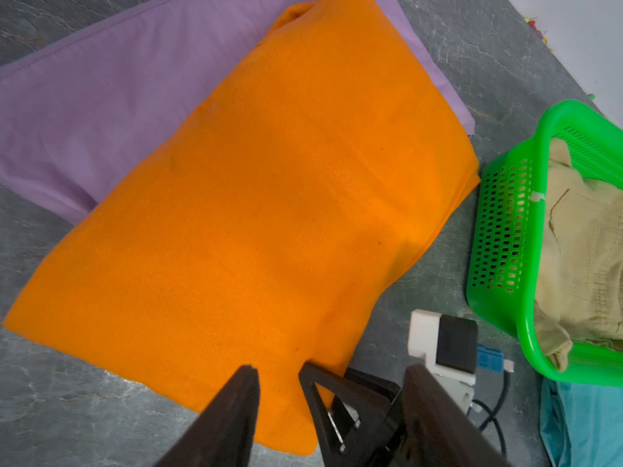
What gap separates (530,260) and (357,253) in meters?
0.160

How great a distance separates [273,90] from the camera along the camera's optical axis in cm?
20.8

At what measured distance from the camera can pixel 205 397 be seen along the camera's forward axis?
194mm

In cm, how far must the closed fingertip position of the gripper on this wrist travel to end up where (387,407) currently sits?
9.8

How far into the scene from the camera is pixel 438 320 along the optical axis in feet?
0.635

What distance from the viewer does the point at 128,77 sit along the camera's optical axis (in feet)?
0.710

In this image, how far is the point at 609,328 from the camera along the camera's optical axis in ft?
1.124

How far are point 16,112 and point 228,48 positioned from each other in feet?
0.526

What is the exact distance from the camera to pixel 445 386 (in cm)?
18.1

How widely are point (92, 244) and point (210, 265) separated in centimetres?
7.0

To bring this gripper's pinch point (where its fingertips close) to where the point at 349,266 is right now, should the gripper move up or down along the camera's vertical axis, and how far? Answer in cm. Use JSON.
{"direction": "up", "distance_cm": 2.2}

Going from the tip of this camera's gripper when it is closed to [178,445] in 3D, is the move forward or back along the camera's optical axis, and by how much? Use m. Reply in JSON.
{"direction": "back", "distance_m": 0.032}

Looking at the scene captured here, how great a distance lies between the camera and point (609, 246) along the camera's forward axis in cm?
34.8

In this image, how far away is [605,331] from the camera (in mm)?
343

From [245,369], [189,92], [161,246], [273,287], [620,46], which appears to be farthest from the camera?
[620,46]

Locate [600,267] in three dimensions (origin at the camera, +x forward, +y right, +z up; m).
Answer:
(0.350, 0.411, -0.046)

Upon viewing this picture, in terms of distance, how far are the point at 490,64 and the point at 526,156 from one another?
0.177 metres

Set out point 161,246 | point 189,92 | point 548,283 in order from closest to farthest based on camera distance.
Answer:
point 161,246
point 189,92
point 548,283

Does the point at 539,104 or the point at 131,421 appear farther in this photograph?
the point at 539,104

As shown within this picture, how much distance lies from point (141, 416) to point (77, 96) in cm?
23.6

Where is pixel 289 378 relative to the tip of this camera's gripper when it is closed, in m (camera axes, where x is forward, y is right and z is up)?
(0.114, -0.022, -0.059)

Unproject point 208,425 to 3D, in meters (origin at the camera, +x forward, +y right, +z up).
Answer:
(0.068, -0.026, -0.045)

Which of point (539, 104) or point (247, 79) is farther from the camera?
point (539, 104)

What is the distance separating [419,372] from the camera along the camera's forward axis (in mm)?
87

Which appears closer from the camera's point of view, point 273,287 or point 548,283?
point 273,287

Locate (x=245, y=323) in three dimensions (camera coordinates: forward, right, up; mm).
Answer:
(198, -48, -62)

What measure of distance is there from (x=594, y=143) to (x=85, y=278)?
0.497m
